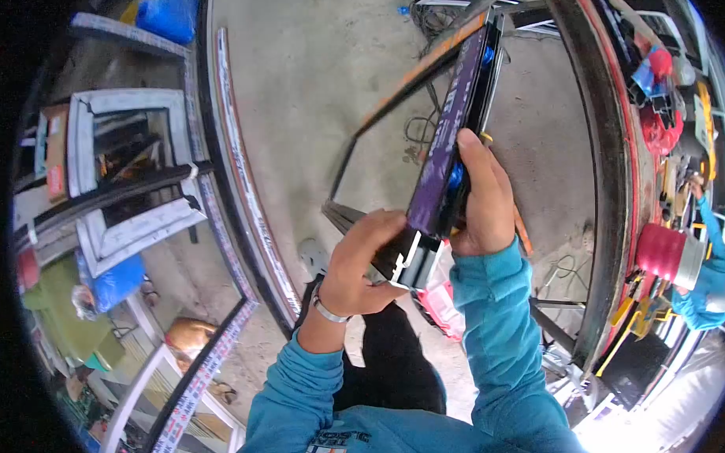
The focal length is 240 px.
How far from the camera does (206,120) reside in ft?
2.60

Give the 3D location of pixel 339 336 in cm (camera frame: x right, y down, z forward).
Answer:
(-3.2, 14.0, 28.8)

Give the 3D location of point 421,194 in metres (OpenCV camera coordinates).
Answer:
(0.053, -0.029, 0.216)

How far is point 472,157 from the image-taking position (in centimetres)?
17.7

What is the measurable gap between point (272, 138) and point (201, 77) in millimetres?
492

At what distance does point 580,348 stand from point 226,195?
1.37 metres

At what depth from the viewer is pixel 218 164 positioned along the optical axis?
84.7 centimetres

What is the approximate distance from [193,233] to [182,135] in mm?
412

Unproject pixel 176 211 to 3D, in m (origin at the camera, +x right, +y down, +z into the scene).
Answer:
(-0.672, -0.049, 0.682)

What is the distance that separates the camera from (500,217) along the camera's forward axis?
179mm

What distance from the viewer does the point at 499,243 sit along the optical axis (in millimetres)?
184

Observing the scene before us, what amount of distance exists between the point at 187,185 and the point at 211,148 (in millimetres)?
194

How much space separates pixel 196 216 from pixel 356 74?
828mm

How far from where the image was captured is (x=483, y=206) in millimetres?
179

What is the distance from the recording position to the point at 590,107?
277 mm

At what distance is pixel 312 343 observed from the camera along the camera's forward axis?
26.6cm

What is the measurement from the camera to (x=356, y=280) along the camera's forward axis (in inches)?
9.32
